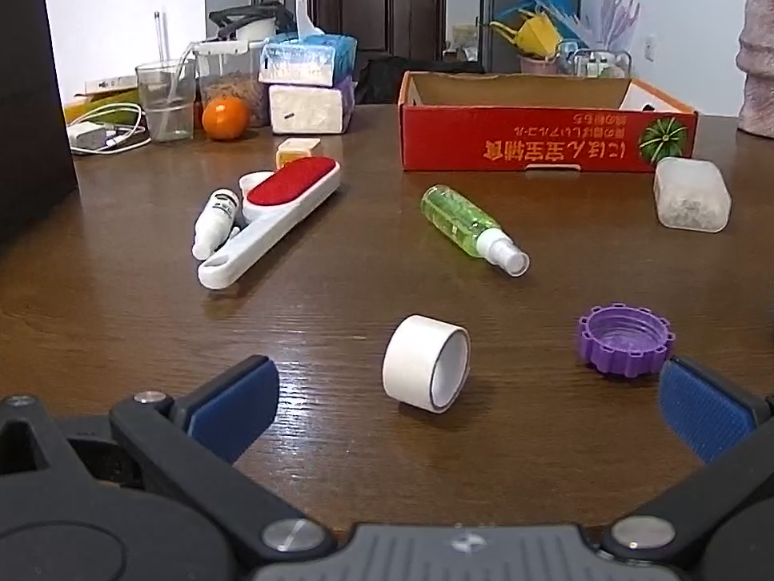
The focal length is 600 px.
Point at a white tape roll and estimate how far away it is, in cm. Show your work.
Location: (426, 363)
Edges: (413, 406), (440, 321)
Apparent size = sqrt((440 - 413)**2 + (406 - 321)**2) = 89 px
Physical size ~ 4.3 cm
Depth = focal length * physical size / apparent size = 600 * 4.3 / 89 = 29.0 cm
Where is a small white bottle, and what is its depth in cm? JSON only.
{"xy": [215, 219], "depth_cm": 44.2}
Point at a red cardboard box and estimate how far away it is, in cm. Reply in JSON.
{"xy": [545, 124], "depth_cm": 62.0}
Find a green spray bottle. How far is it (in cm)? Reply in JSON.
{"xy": [471, 228], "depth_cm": 44.1}
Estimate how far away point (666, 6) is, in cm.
197.1
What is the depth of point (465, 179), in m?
0.61
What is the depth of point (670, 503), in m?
0.07
